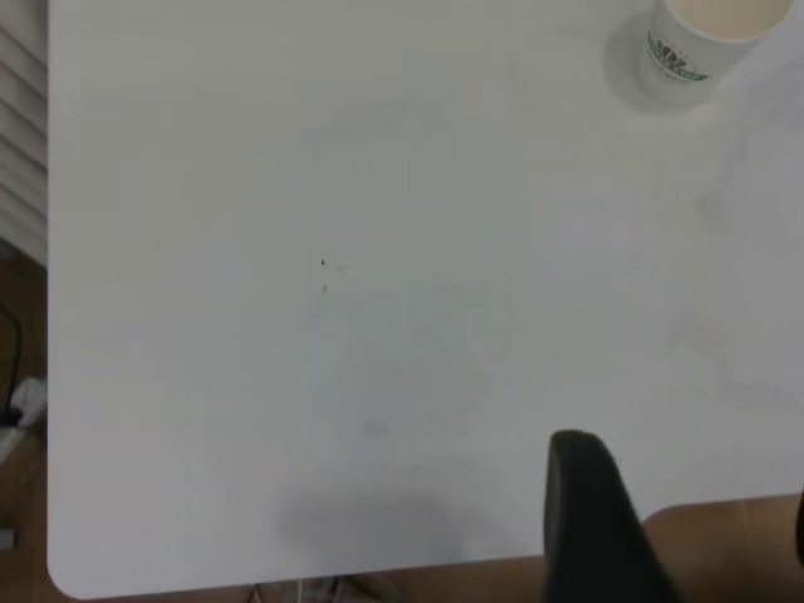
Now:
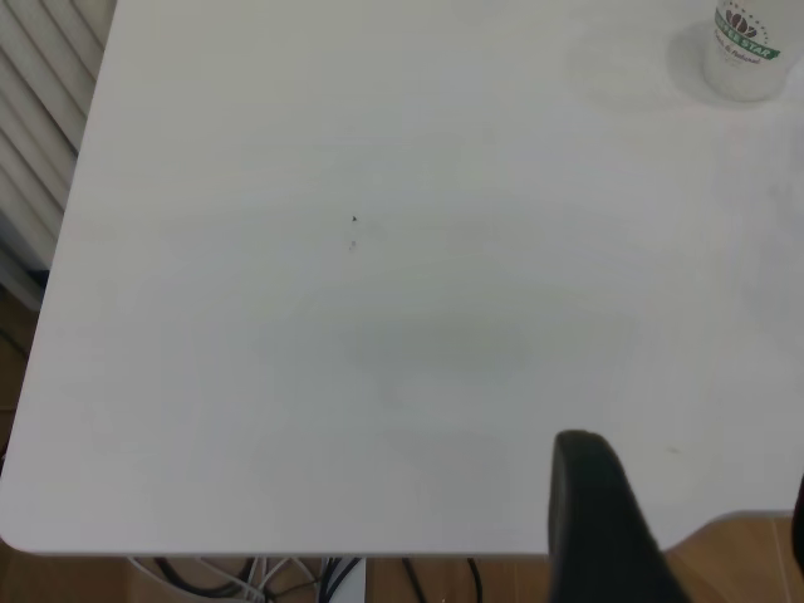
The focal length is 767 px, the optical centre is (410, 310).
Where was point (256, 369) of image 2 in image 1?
[254, 417]
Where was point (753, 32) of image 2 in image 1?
[682, 62]
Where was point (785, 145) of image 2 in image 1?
[715, 150]
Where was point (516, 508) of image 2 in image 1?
[491, 520]
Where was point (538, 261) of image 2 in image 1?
[494, 290]
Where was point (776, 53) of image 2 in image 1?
[705, 77]
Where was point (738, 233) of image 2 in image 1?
[671, 247]
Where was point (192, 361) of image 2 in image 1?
[195, 413]
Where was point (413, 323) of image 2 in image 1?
[388, 360]
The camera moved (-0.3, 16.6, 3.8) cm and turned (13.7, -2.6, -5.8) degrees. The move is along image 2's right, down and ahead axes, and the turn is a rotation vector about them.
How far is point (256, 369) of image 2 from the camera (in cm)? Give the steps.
Match in image 1: (254, 417)
Lens distortion: small
Without the rotation = (254, 417) rotated by (-13.7, 2.6, 5.8) degrees = (261, 596)
Shift in y = 596 - 369 = 227 px
Pixels from centre = 596 - 310 = 286 px
Depth = (focal length · move down - pixels from centre · move ahead) / shift = (767 · 16.6 - 286 · 3.8) / 227 = (12732.2 - 1086.8) / 227 = 11645.4 / 227 = 51.3 cm
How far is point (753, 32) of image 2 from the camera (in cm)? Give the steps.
Match in image 1: (682, 62)
Lens distortion: small
Without the rotation = (682, 62) rotated by (-13.7, 2.6, 5.8) degrees = (723, 280)
Shift in y = 280 - 32 = 248 px
Pixels from centre = 280 - 310 = -30 px
Depth = (focal length · move down - pixels from centre · move ahead) / shift = (767 · 16.6 - (-30) · 3.8) / 248 = (12732.2 - (-114)) / 248 = 12846.2 / 248 = 51.8 cm
